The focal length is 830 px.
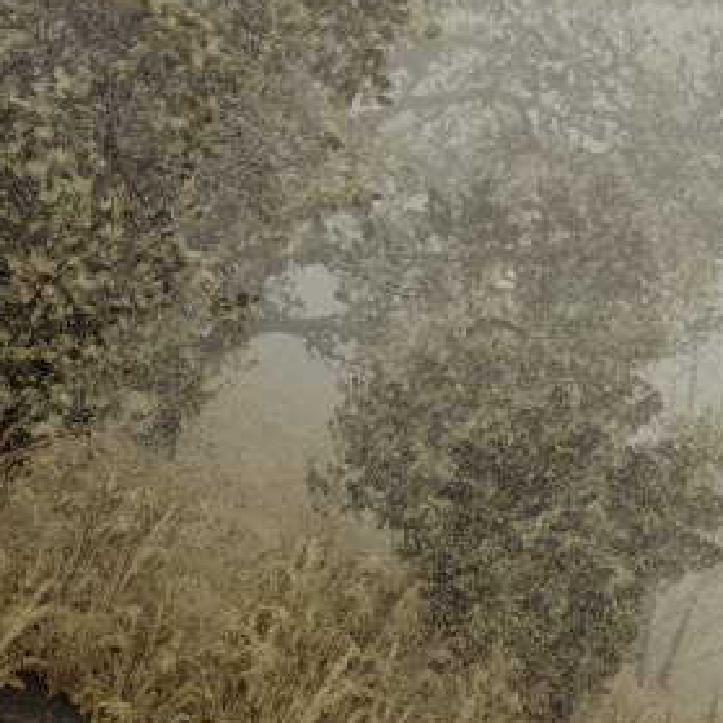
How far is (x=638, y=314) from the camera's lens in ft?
35.8

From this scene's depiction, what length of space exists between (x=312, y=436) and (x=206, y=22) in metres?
16.3

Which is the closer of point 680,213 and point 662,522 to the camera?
point 662,522

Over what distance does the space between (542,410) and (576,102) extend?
4.56 meters

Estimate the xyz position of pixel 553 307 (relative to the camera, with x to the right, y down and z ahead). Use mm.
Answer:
(2584, -773, 11018)

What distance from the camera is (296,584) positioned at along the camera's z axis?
6913mm

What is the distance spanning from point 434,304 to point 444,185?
6.31 m

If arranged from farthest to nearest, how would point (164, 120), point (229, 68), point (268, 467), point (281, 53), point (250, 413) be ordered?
point (250, 413) > point (268, 467) > point (164, 120) > point (281, 53) > point (229, 68)

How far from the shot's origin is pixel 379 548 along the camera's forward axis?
1407 cm

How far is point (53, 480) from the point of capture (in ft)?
35.2

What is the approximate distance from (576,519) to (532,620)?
4.20ft

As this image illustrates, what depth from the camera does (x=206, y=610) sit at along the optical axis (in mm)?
8306

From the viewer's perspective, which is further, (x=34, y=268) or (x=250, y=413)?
(x=250, y=413)

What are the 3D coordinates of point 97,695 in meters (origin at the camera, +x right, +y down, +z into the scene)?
(-1.86, 2.32, 6.29)

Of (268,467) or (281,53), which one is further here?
(268,467)

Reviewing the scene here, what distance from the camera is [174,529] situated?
25.8ft

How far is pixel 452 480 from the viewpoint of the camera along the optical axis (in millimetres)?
8871

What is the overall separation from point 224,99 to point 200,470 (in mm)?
7005

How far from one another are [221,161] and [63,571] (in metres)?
4.73

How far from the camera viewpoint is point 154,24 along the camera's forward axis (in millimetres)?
6330

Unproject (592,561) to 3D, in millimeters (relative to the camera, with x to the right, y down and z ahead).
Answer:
(2318, 1938, 8522)

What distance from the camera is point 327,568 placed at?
7.88 meters

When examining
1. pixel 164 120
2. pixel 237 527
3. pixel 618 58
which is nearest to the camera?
pixel 164 120
